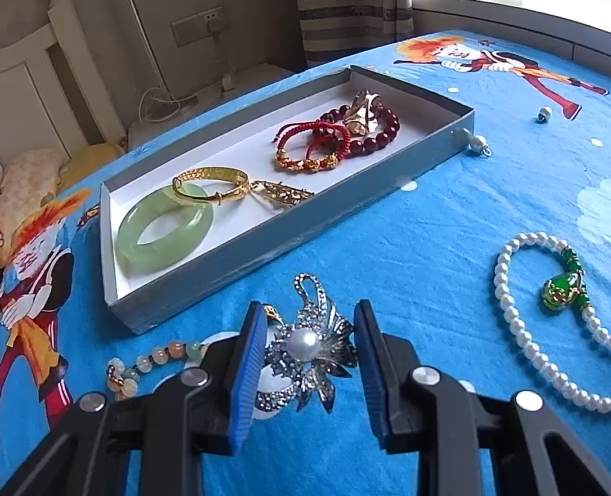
> Judging from the image, how far is the point at (480, 195) from the point at (213, 12), in centimeters? No need to be exact.
105
> How far is the point at (418, 299) from me, looking through this camera, in centimeters? No need to be exact.
17
> Where along the depth axis is the point at (197, 234), counting from the camera, in centimeters? No need to be exact.
23
> Judge whether the point at (423, 8) lies more than 140 cm away from the camera. (Y/N)
N
